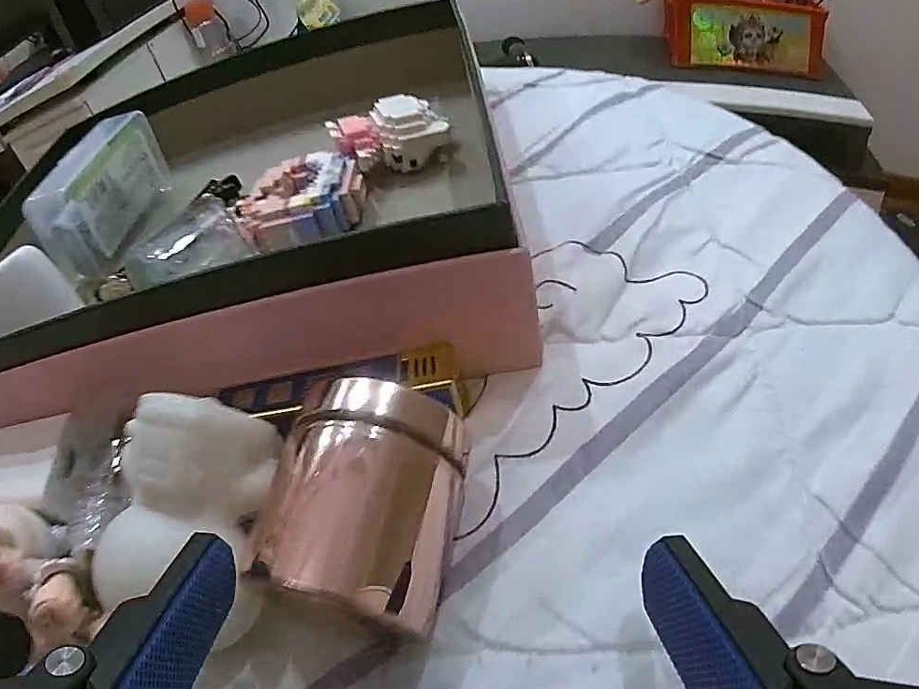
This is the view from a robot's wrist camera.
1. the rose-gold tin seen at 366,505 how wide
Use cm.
4.2
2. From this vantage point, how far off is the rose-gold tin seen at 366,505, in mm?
117
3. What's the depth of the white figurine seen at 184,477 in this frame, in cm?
12.8
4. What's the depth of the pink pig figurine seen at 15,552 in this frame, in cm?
13.6
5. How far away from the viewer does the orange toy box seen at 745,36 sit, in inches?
32.8
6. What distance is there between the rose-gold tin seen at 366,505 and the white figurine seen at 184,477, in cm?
4.7
